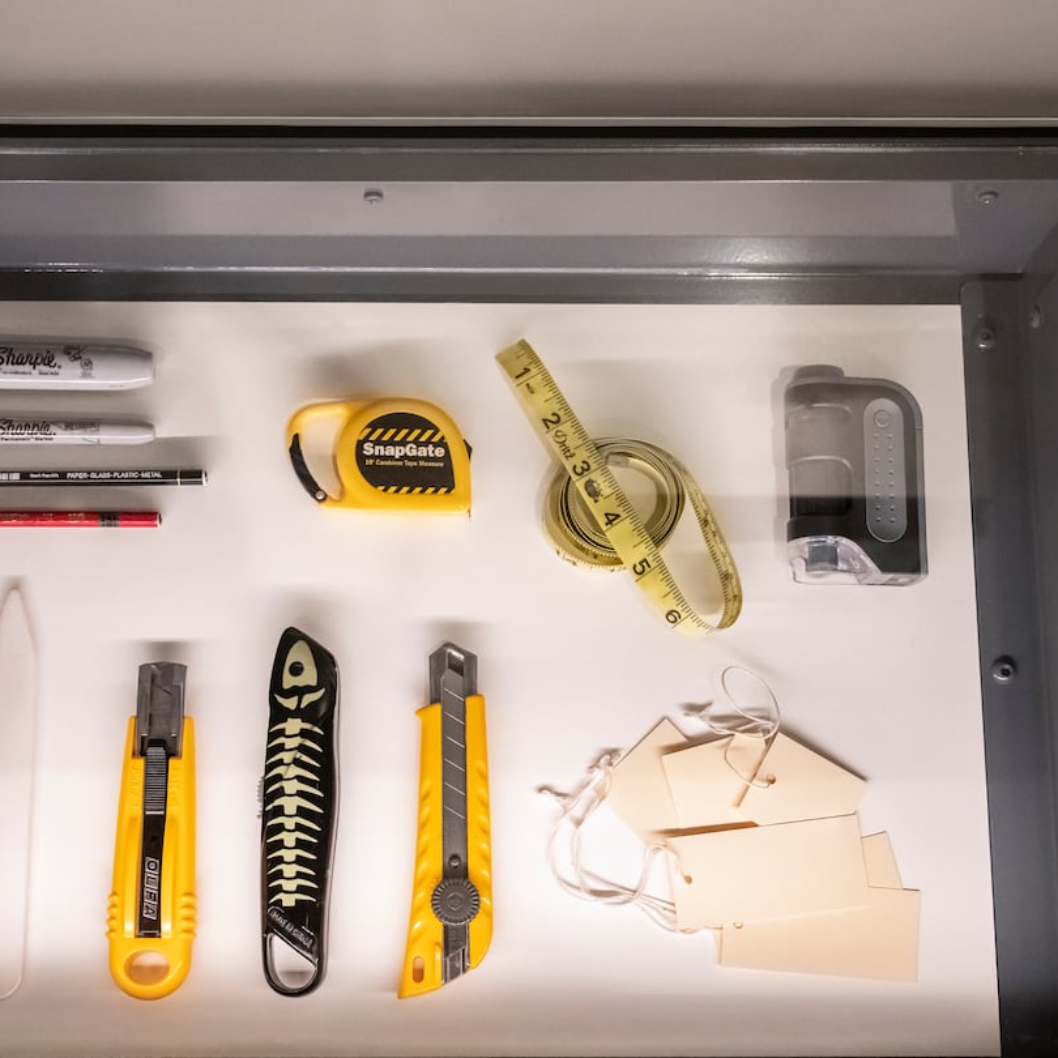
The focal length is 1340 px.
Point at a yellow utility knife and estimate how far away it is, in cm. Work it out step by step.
Location: (449, 832)
Edge pixels: (438, 986), (457, 648)
Size in pixels = sqrt((457 - 438)^2 + (986 - 648)^2) = 339 px
Real size: about 14.2 cm
Distance from the camera = focal length * real size / size in pixels = 1340 * 14.2 / 339 = 56.1 cm
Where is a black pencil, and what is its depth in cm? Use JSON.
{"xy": [5, 478], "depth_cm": 58.8}
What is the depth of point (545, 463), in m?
0.592
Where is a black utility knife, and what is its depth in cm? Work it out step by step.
Location: (299, 810)
Edge pixels: (291, 994), (303, 636)
Size in pixels = sqrt((303 - 291)^2 + (994 - 636)^2) = 358 px
Real size: about 14.9 cm
Distance from the camera = focal length * real size / size in pixels = 1340 * 14.9 / 358 = 55.8 cm
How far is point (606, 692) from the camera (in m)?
0.577
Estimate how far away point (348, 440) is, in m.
0.579
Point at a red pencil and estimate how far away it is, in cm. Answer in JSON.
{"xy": [4, 519], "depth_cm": 58.2}
